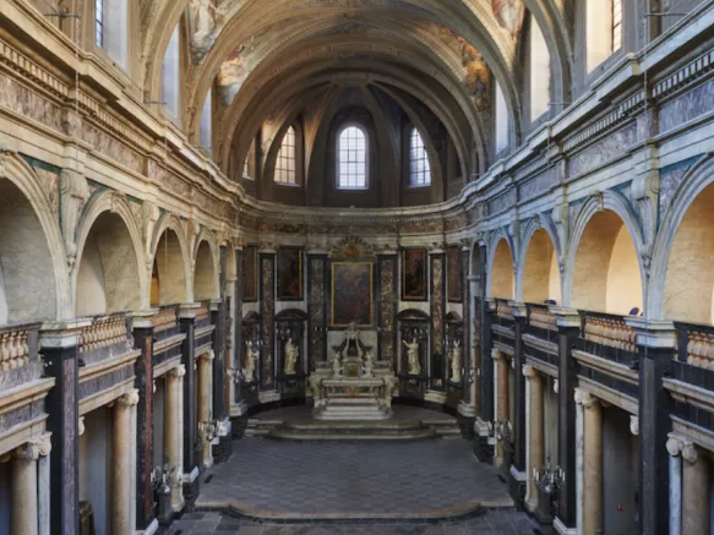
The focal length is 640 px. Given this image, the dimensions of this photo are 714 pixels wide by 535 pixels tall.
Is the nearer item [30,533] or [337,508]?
[30,533]

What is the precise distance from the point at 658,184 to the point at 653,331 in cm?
189

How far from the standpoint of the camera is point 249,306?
2295 centimetres

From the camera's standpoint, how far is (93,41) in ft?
30.2

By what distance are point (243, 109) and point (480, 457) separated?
12.2 m

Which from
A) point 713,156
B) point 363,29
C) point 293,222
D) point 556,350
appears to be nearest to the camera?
point 713,156

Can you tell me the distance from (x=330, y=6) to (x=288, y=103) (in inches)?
261

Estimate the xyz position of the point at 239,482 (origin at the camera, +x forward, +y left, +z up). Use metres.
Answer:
(16.04, 2.94, -5.38)

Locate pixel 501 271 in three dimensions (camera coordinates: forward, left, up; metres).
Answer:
(17.74, -3.97, -0.10)

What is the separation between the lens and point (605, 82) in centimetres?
938

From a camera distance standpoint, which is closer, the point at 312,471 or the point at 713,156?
the point at 713,156

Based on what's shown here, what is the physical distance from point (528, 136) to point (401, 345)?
1294 cm

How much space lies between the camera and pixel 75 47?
25.6 feet

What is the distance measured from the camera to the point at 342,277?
24964mm

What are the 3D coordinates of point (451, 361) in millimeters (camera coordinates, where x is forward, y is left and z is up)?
(22966, -3353, -3356)

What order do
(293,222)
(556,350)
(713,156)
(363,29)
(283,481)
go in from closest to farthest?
(713,156) → (556,350) → (283,481) → (363,29) → (293,222)

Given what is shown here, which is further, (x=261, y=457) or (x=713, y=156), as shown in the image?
(x=261, y=457)

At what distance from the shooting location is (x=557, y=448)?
12.8 meters

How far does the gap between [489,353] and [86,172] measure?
12699mm

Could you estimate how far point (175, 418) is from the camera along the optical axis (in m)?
14.0

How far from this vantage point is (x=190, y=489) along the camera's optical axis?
1452cm

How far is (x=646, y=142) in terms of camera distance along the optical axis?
27.6ft

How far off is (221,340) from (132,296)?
22.8ft
